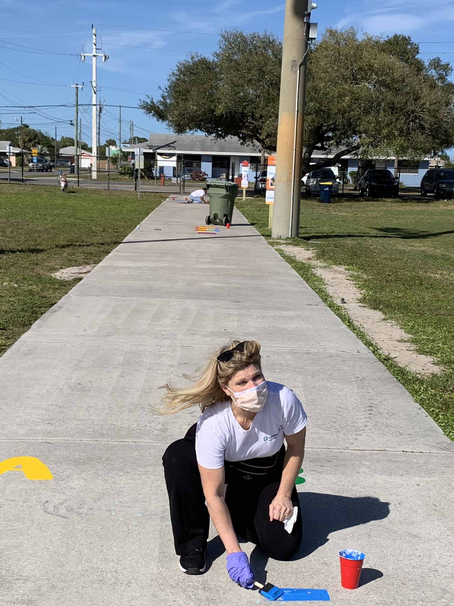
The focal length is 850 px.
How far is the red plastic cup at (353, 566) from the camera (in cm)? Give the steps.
Endpoints: (352, 549), (347, 588)
Physical size ≈ 16.2 cm
Size in pixels = √((352 − 347)² + (588 − 549)²) = 39 px
Depth = focal length × physical size ÷ size in pixels = 850 × 16.2 ÷ 39 = 353.1 cm
